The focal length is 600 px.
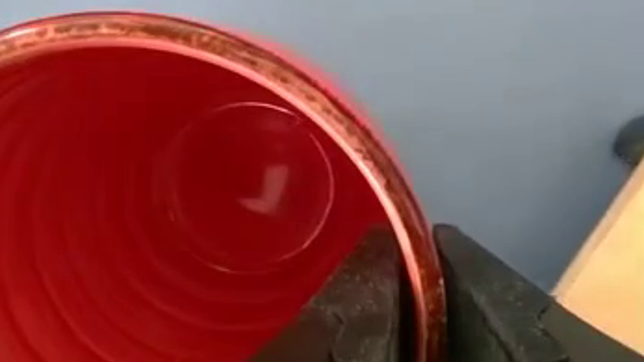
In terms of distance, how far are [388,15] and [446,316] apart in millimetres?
143

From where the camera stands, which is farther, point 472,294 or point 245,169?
point 245,169

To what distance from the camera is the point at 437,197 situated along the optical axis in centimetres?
20.2

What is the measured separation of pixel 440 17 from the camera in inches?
7.92

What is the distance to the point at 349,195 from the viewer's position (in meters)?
0.16

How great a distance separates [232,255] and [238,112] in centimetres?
3.7

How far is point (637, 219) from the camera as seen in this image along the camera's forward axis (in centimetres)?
15.2

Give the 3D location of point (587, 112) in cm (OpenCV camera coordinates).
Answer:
(8.9, -2.3, 19.5)

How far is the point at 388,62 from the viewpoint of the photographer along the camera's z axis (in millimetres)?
204

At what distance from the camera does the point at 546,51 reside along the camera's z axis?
0.20 m

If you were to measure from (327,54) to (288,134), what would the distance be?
59mm

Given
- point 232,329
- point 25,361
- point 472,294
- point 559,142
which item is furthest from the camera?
point 559,142

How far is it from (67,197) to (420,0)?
130mm

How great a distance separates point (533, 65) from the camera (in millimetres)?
197

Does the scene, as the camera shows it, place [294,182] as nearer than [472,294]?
No

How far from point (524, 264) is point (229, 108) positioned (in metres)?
0.11

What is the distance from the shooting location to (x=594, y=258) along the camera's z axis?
6.21 inches

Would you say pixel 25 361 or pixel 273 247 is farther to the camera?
pixel 273 247

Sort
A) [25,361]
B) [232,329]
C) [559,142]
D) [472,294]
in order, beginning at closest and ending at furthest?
[472,294] → [25,361] → [232,329] → [559,142]

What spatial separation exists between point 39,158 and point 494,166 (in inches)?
5.38

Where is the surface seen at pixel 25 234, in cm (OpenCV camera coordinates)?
(-6.0, 1.1, 12.7)

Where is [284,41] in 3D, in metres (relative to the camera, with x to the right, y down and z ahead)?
(-0.013, -0.049, 0.210)

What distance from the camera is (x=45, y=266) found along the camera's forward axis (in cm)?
13.0
